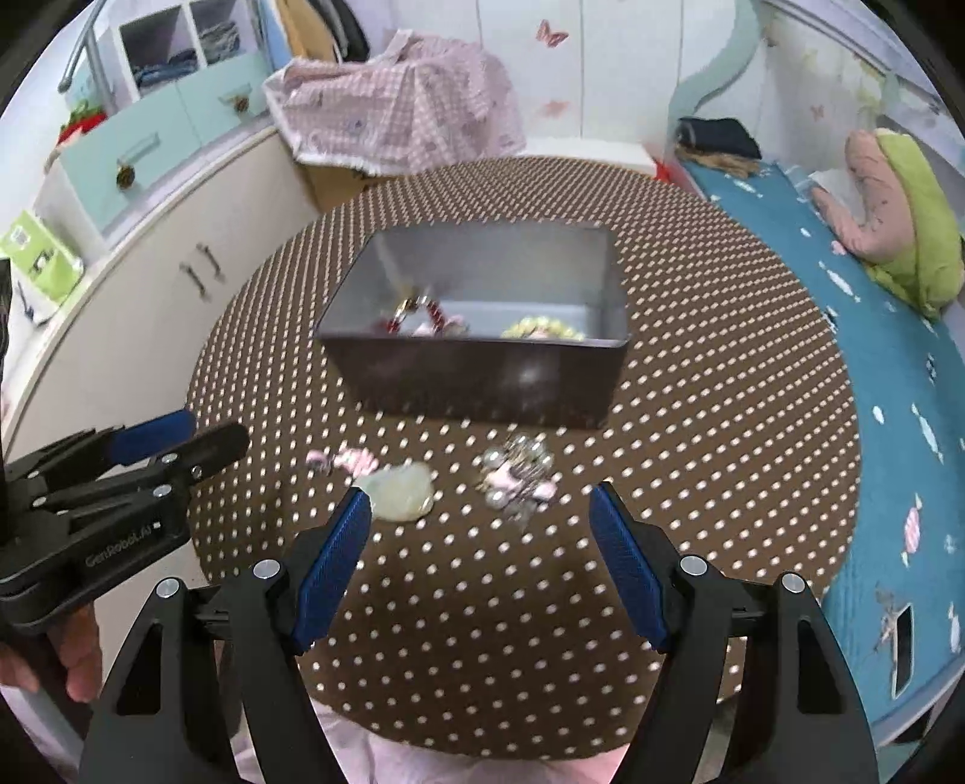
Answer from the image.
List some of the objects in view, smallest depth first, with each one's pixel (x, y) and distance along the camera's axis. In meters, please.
1. pale green stone: [401, 493], 0.178 m
2. yellow beaded bracelet: [542, 327], 0.228 m
3. gray metal box: [494, 275], 0.233 m
4. red beaded bracelet: [392, 325], 0.247 m
5. pink checkered cloth: [427, 102], 0.690 m
6. folded black clothing: [728, 135], 0.874 m

